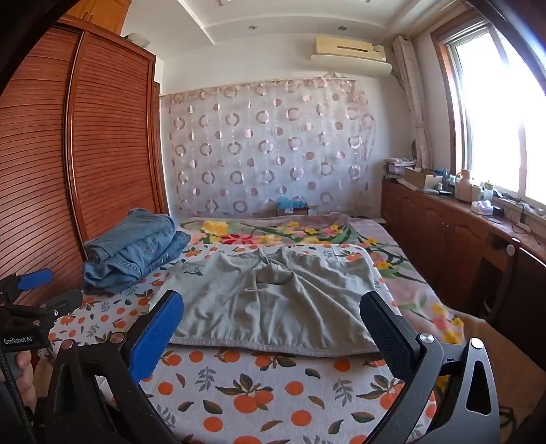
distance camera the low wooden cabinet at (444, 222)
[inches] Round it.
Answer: 44
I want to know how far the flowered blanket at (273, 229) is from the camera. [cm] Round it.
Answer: 131
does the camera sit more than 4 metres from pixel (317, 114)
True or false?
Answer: false
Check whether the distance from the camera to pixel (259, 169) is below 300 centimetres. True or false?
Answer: true
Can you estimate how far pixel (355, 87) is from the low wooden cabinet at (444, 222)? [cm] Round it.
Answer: 160
